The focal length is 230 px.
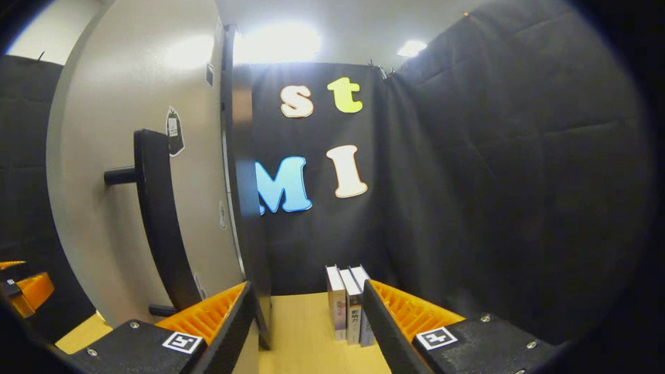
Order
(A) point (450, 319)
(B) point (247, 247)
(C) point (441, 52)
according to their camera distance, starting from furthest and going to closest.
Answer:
(C) point (441, 52) → (B) point (247, 247) → (A) point (450, 319)

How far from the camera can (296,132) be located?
1.086m

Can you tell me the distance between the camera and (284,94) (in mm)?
1163

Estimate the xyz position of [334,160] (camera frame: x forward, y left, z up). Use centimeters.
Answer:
(108.3, -1.2, 14.4)

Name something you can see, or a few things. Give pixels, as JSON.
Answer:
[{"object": "black bar handle", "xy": [158, 220]}]

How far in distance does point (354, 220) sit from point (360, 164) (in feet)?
1.010

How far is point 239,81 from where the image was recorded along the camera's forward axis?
425mm

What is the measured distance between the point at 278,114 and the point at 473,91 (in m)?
0.933

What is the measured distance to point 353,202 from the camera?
1045 mm

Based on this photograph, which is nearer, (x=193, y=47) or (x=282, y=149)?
(x=193, y=47)

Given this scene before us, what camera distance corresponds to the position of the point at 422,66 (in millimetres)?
926

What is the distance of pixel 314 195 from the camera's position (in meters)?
1.003

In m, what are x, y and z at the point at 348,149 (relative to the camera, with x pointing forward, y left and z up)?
(1.117, -0.080, 0.210)

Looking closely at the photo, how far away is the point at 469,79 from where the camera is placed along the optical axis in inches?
26.67

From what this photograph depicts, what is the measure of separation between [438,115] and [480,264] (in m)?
0.712

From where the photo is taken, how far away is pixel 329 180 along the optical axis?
1.043 metres

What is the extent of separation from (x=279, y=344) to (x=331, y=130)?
1.067m

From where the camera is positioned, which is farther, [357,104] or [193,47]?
[357,104]
